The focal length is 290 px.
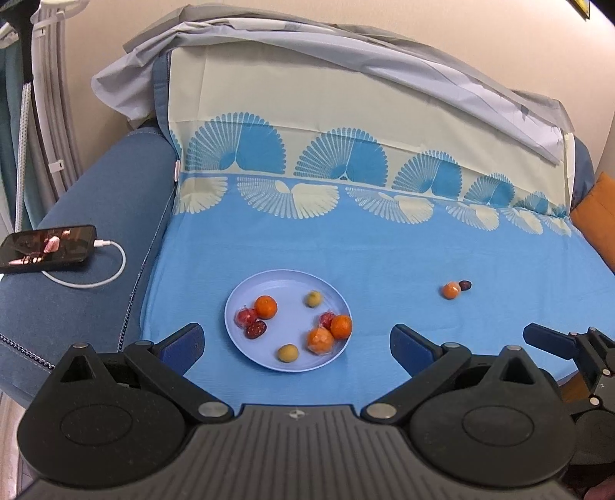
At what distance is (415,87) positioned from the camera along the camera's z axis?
2.154ft

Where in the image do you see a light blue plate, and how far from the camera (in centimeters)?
[286, 287], 50.1 centimeters

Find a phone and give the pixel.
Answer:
(48, 248)

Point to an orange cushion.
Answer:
(600, 215)

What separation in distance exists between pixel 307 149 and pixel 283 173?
0.092m

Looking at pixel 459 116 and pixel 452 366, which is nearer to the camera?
pixel 452 366

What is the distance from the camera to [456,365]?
0.075 m

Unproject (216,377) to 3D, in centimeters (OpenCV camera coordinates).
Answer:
(-11.5, 16.8, 36.2)

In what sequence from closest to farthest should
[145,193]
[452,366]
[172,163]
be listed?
[452,366] < [145,193] < [172,163]

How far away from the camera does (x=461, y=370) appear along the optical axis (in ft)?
0.245

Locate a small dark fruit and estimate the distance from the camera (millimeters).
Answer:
(465,285), 549 millimeters

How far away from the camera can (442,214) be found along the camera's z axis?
2.561 feet

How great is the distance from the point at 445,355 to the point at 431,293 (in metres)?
0.513

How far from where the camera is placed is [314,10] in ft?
2.021

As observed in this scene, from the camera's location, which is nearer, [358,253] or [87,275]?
[87,275]

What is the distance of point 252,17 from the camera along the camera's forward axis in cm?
54.3

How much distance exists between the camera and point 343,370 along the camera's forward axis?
0.397 meters

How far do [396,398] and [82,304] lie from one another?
34.5cm

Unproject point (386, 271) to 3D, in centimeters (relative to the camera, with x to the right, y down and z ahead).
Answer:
(18.1, 3.1, 57.8)

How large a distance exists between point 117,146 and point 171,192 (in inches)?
7.46

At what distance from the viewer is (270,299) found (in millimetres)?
450
